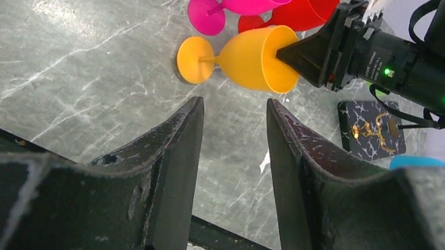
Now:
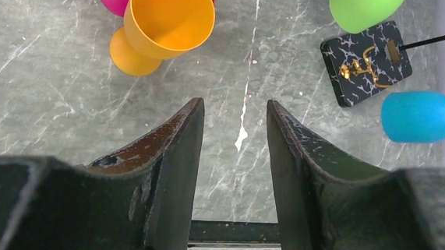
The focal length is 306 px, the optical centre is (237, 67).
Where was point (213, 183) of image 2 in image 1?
[236, 195]
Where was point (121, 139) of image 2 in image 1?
hidden
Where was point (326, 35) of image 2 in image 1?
[343, 96]
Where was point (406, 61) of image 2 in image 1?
[402, 139]
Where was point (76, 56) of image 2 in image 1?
[160, 49]
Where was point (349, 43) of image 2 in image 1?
[361, 108]
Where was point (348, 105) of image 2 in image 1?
hidden
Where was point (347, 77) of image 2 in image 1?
[356, 137]
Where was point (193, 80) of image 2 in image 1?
[240, 99]
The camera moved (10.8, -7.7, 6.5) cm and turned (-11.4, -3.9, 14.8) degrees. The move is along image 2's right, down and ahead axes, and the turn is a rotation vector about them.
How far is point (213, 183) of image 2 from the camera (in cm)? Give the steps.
Match in image 1: (236, 195)
Lens distortion: small
Without the rotation = (236, 195) rotated by (11.4, 3.9, -14.8) degrees = (280, 123)
Parallax in x = 280 - 213 = 67 px
Pixels from centre = 280 - 237 = 43 px
Depth = (focal length · move right - pixels from centre · move ahead) / parallax = (306 · 10.8 - 43 · 6.5) / 67 = (3304.8 - 279.5) / 67 = 3025.3 / 67 = 45.2 cm
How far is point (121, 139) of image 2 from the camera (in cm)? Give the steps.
Match in image 1: hidden, so can't triangulate
Estimated depth ≈ 39.9 cm
